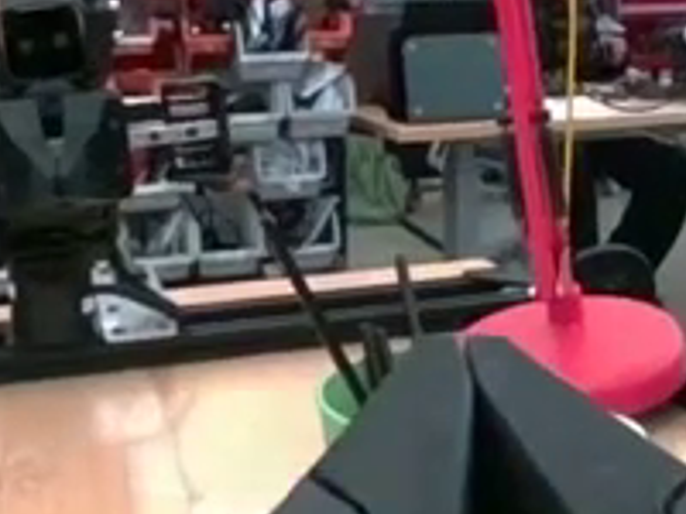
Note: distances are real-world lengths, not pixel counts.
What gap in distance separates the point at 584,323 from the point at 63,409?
0.323m

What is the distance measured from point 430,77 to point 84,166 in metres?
1.709

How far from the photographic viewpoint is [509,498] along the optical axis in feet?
0.272

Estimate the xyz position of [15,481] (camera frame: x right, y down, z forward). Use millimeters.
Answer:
(-173, 118, 593)

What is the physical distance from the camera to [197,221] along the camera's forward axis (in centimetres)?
226.6

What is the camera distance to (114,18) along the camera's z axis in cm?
62.7

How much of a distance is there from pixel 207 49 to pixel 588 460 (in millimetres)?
2191

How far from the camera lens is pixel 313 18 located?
2240mm

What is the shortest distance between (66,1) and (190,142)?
0.102 meters

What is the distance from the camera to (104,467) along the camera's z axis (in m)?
0.608

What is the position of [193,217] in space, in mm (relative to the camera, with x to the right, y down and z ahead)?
(-303, -83, 2263)

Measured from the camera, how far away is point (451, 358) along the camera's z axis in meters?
0.100

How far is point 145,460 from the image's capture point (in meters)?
0.616

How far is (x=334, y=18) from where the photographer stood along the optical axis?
2252mm

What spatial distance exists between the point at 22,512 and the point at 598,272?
0.461 metres

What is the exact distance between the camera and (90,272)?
2.441 ft

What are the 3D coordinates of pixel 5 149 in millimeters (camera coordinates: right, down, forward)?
(-170, -55, 556)

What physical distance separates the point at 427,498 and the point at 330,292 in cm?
76.3
